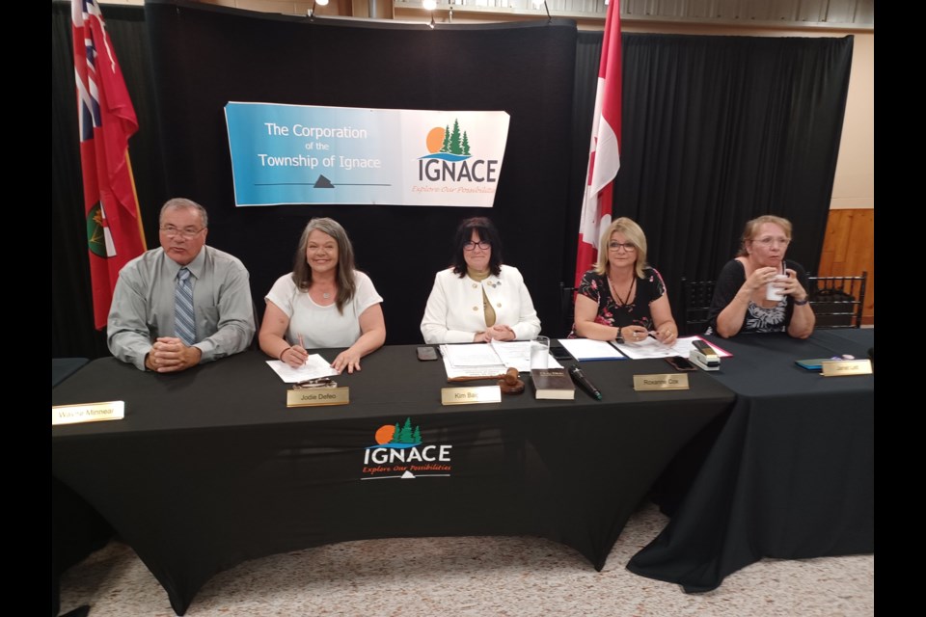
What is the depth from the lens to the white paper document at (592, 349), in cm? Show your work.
Edge pixels: (558, 341), (625, 357)
True size across the line of sight ≈ 26.8 cm
Apparent size = √((625 - 558)² + (357 - 341)²) = 69 px
Focal length ≈ 470 px
Depth = focal length · true size / apparent size = 470 · 26.8 / 69 = 182.6 cm
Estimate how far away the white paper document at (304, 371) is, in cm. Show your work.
Edge pixels: (266, 362), (337, 374)
True size across the line of sight ≈ 24.4 cm
Apparent size = √((337 - 266)² + (374 - 362)²) = 72 px
Depth = focal length · true size / apparent size = 470 · 24.4 / 72 = 159.3 cm
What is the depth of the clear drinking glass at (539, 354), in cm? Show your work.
Edge pixels: (539, 336), (539, 369)
True size across the line of sight ≈ 11.0 cm
Apparent size = 369 - 336 = 33 px
Depth = focal length · true size / apparent size = 470 · 11.0 / 33 = 156.7 cm
